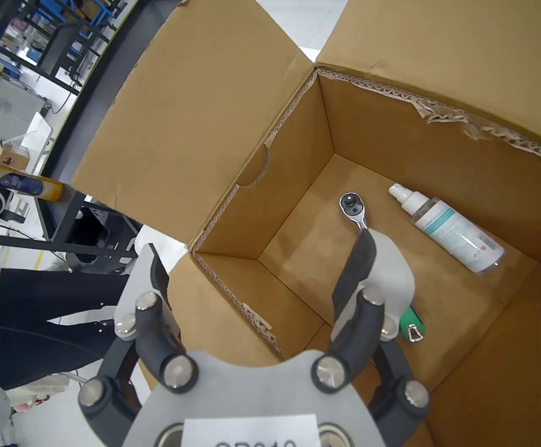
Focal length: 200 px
The green handle at (352, 208) lies at roughly 28 cm from the camera.
Taking depth into account, the green handle at (352, 208) and the spot at pixel (107, 64) are 81 cm apart.
The z-distance from the camera to the spot at pixel (74, 435) is 115 cm.
